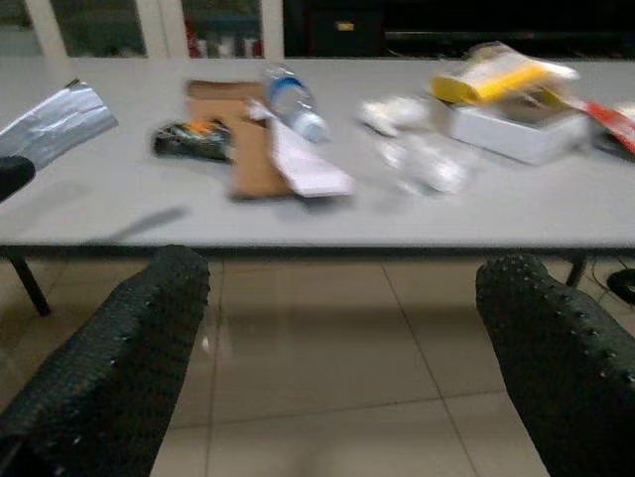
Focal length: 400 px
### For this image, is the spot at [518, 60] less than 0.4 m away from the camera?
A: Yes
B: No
B

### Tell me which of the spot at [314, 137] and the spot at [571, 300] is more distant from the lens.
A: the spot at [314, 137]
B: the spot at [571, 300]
A

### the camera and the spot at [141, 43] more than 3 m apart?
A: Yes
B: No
B

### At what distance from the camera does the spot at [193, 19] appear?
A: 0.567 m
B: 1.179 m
B

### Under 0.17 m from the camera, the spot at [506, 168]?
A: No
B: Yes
A

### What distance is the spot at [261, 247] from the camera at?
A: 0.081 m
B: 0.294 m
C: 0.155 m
B

